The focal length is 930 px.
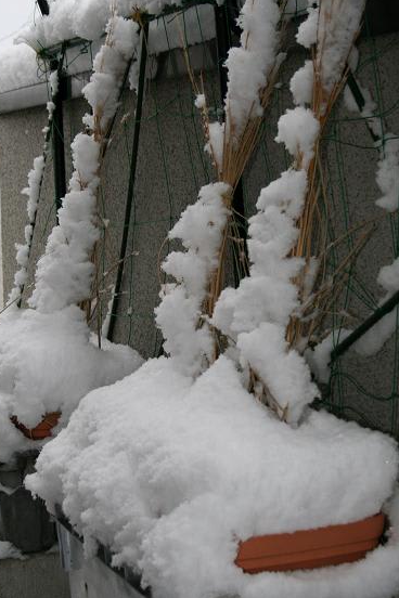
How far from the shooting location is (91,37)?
352cm

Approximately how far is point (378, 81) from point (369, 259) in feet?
1.43

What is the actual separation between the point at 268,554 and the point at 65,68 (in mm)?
2626

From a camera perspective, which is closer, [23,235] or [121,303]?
[121,303]

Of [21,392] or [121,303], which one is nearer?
[21,392]

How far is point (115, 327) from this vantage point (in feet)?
12.1

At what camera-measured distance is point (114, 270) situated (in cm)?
365

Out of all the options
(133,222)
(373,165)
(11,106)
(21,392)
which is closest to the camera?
(373,165)

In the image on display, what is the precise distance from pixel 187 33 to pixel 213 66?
0.58 ft

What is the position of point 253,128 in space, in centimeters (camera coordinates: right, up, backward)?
(15, 47, -257)

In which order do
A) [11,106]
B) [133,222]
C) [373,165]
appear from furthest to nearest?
[11,106] → [133,222] → [373,165]

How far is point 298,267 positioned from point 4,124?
2822 mm

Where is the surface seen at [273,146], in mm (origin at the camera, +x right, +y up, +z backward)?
(214, 440, -2697)

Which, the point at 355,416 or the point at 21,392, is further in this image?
the point at 21,392

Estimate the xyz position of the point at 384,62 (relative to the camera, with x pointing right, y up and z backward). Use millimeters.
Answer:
(450, 577, -2275)

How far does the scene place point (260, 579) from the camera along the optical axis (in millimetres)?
1819

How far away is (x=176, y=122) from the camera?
10.7 ft

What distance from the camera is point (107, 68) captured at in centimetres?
337

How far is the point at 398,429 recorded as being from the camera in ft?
7.67

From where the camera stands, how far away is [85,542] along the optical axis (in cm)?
218

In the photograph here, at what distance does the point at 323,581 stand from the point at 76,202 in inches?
77.0

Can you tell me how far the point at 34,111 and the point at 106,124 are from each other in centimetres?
102

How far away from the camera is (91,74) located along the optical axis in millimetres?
3712
